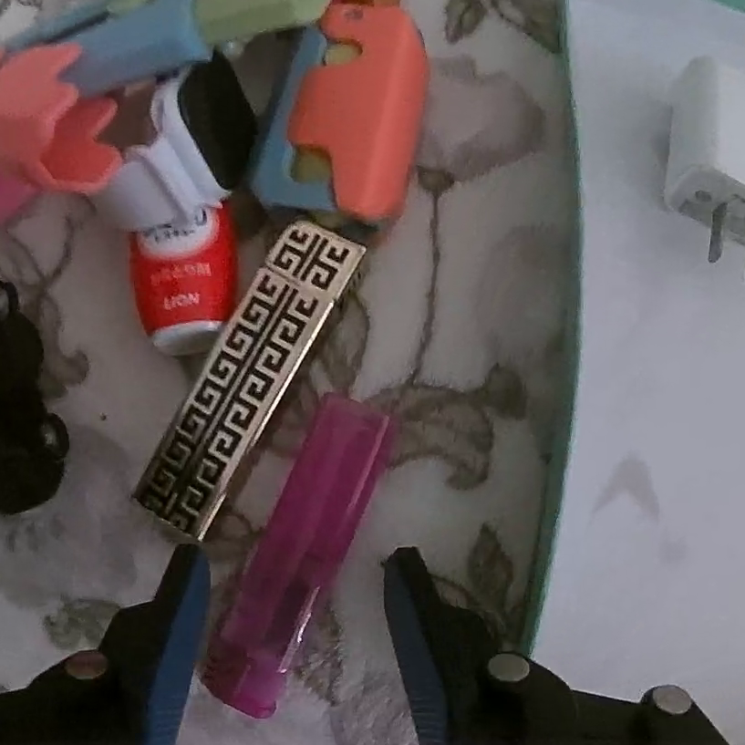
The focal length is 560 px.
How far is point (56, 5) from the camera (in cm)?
18.2
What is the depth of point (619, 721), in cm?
6.5
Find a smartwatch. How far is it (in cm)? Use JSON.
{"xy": [216, 131], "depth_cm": 12.4}
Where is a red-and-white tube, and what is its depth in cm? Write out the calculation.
Position in the image: (184, 284)
Endpoints: (134, 294), (237, 272)
Size in the image = √((237 - 134)² + (294 - 272)²) = 105 px
Physical size ≈ 2.6 cm
Distance from the camera = focal length · physical size / size in the image = 560 · 2.6 / 105 = 13.9 cm
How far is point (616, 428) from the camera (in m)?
0.119
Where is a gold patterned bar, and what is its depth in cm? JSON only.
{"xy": [248, 391], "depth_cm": 12.7}
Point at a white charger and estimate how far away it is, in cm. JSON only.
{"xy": [737, 171], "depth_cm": 9.2}
